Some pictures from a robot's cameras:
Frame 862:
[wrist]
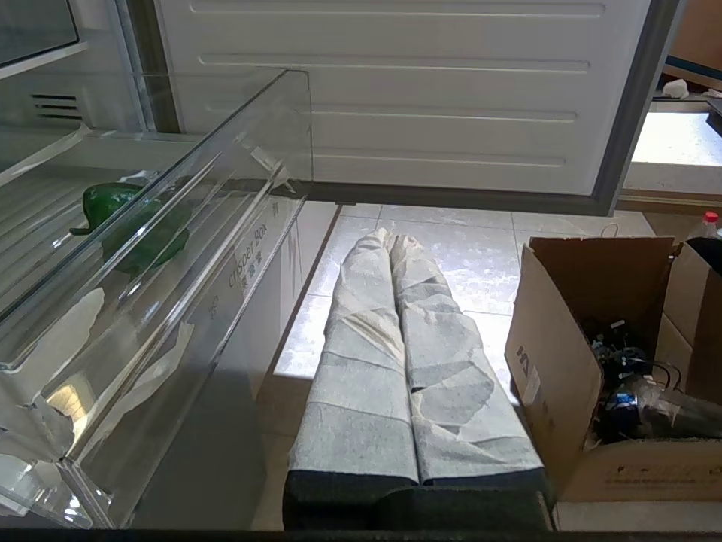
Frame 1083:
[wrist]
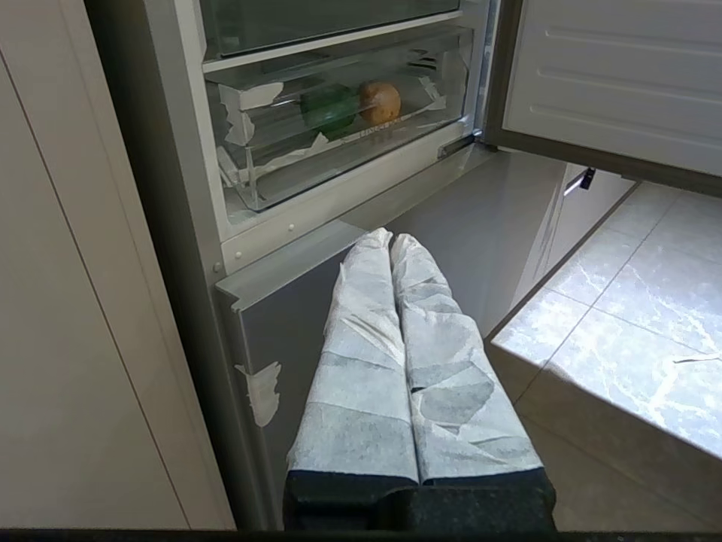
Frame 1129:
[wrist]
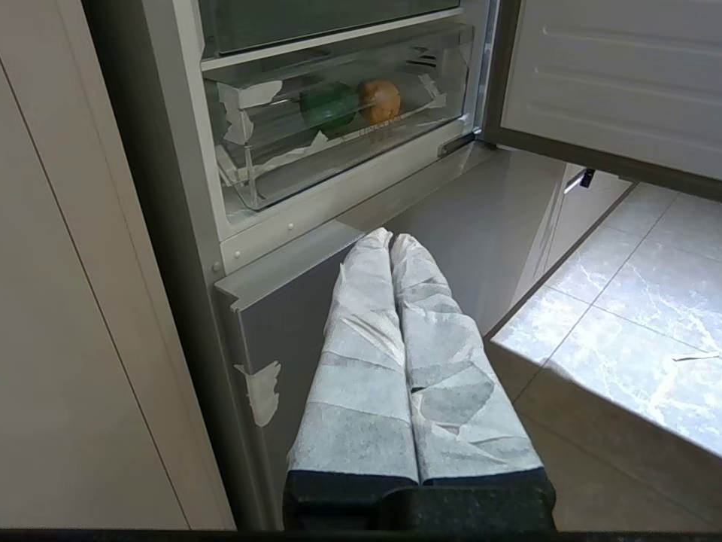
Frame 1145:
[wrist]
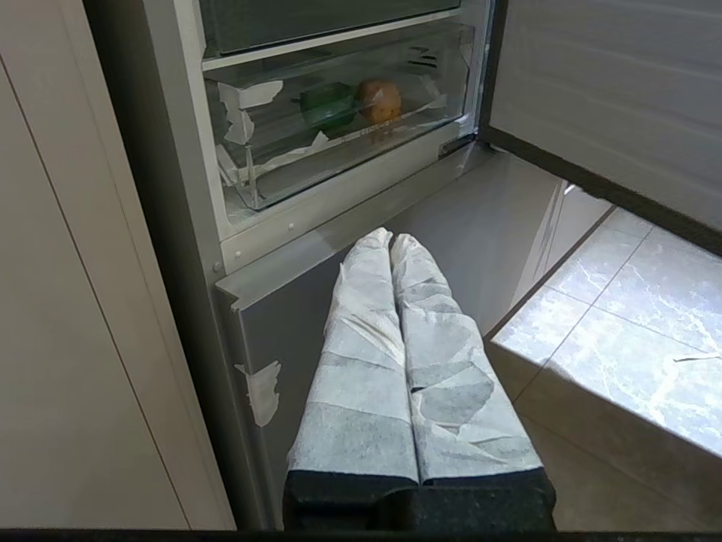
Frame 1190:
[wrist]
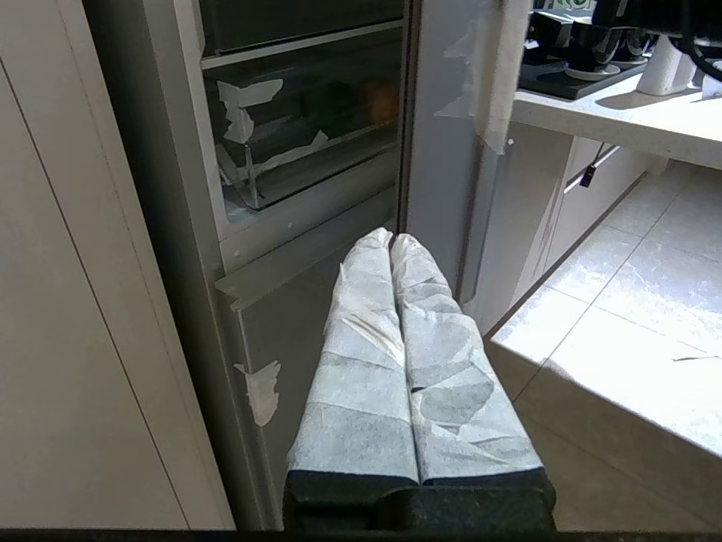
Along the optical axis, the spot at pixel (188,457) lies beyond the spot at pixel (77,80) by thirty-one centimetres.
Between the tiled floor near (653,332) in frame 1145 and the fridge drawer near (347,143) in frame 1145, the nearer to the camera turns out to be the fridge drawer.
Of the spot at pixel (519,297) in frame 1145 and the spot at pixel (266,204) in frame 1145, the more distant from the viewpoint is the spot at pixel (519,297) in frame 1145.
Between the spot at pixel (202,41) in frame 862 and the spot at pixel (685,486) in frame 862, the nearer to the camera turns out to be the spot at pixel (202,41) in frame 862.
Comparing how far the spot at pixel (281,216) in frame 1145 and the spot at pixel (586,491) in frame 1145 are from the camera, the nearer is the spot at pixel (281,216) in frame 1145.
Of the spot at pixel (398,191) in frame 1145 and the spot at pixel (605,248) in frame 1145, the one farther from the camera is the spot at pixel (605,248) in frame 1145.
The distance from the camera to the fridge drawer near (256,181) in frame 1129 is fifty-seven centimetres.
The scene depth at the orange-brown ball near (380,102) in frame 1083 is seventy centimetres.
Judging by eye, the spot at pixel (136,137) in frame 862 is sixty centimetres from the camera.
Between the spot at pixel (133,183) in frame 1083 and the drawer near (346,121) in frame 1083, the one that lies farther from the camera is the drawer near (346,121) in frame 1083.
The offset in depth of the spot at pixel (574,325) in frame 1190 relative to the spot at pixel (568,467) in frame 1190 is thirty-nine centimetres.
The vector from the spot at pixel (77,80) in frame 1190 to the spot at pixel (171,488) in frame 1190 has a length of fifty-seven centimetres.
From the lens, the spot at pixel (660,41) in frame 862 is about forty-nine centimetres away.
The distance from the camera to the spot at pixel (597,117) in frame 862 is fifty-four centimetres.
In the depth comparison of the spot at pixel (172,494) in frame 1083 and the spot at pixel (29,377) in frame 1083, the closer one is the spot at pixel (29,377) in frame 1083.
